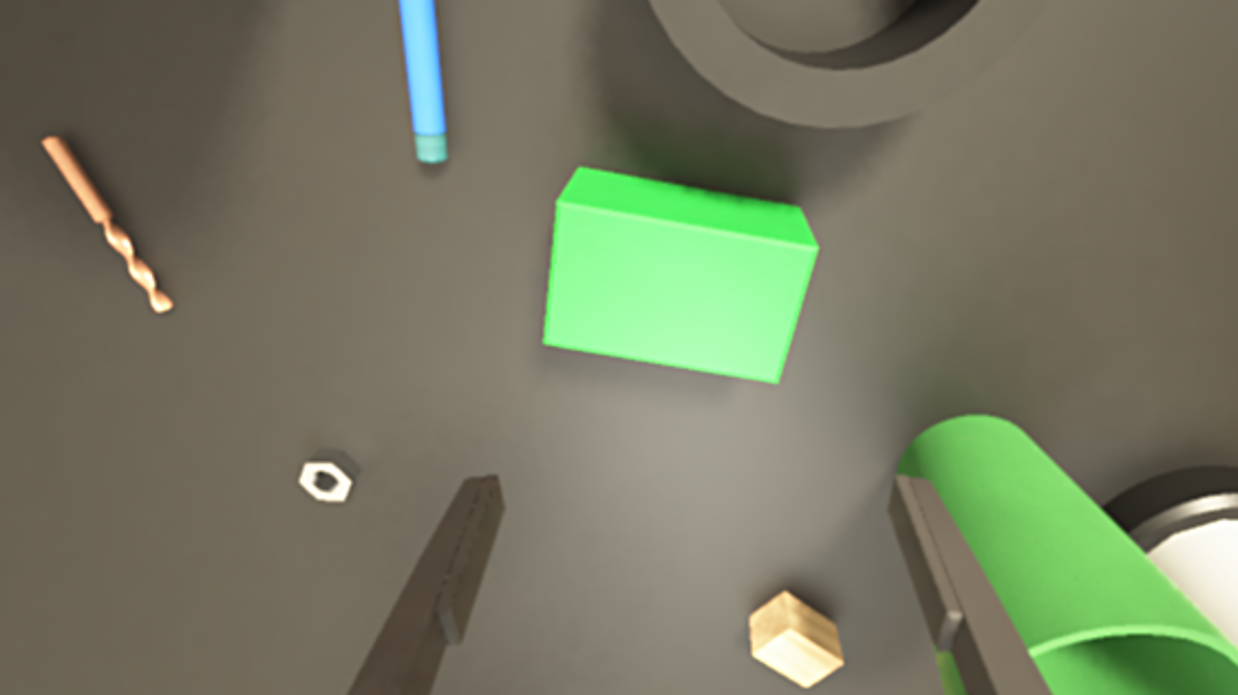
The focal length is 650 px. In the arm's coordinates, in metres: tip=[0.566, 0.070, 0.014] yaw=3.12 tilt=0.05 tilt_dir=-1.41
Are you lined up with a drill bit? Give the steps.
Drill bit: at (102, 215)
Going straight down, the gripper lands at: (695, 271)
Offset right in the image ~ -0.211 m
Offset up in the image ~ 0.007 m
Image right, in the arm's axes = (cos(yaw), sin(yaw)) = (cos(3.12), sin(3.12)) = (-1.000, 0.022)
Image up, in the arm's axes = (-sin(yaw), cos(yaw)) = (-0.022, -1.000)
Move = offset right * image right + offset up * image up = -0.211 * (-1.000, 0.022) + 0.007 * (-0.022, -1.000) = (0.211, -0.012) m
Goal = tip + move = (0.566, 0.070) + (0.211, -0.012) = (0.777, 0.058) m
Distance to move = sqrt(0.211**2 + (-0.012)**2) = 0.211 m
Lined up (within 0.02 m)? 0.211 >= 0.02, so no
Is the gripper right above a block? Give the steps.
Block: at (676, 274)
Going straight down, the gripper lands at: (695, 271)
Offset right in the image ~ -0.005 m
Offset up in the image ~ -0.001 m
Image right, in the arm's axes = (cos(yaw), sin(yaw)) = (cos(3.12), sin(3.12)) = (-1.000, 0.022)
Image up, in the arm's axes = (-sin(yaw), cos(yaw)) = (-0.022, -1.000)
Move = offset right * image right + offset up * image up = -0.005 * (-1.000, 0.022) + (-0.001) * (-0.022, -1.000) = (0.005, 0.001) m
Goal = tip + move = (0.566, 0.070) + (0.005, 0.001) = (0.571, 0.071) m
Distance to move = sqrt(0.005**2 + 0.001**2) = 0.005 m
Lined up (within 0.02 m)? 0.005 < 0.02, so yes
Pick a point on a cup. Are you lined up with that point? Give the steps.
Cup: at (1080, 592)
Going straight down, the gripper lands at: (695, 271)
Offset right in the image ~ 0.103 m
Offset up in the image ~ -0.071 m
Image right, in the arm's axes = (cos(yaw), sin(yaw)) = (cos(3.12), sin(3.12)) = (-1.000, 0.022)
Image up, in the arm's axes = (-sin(yaw), cos(yaw)) = (-0.022, -1.000)
Move = offset right * image right + offset up * image up = 0.103 * (-1.000, 0.022) + (-0.071) * (-0.022, -1.000) = (-0.101, 0.073) m
Goal = tip + move = (0.566, 0.070) + (-0.101, 0.073) = (0.465, 0.143) m
Distance to move = sqrt((-0.101)**2 + 0.073**2) = 0.125 m
Lined up (within 0.02 m)? 0.125 >= 0.02, so no
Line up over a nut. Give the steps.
Nut: at (325, 479)
Going straight down, the gripper lands at: (695, 271)
Offset right in the image ~ -0.163 m
Offset up in the image ~ -0.115 m
Image right, in the arm's axes = (cos(yaw), sin(yaw)) = (cos(3.12), sin(3.12)) = (-1.000, 0.022)
Image up, in the arm's axes = (-sin(yaw), cos(yaw)) = (-0.022, -1.000)
Move = offset right * image right + offset up * image up = -0.163 * (-1.000, 0.022) + (-0.115) * (-0.022, -1.000) = (0.166, 0.111) m
Goal = tip + move = (0.566, 0.070) + (0.166, 0.111) = (0.732, 0.181) m
Distance to move = sqrt(0.166**2 + 0.111**2) = 0.200 m
Lined up already (within 0.02 m)? 0.200 >= 0.02, so no
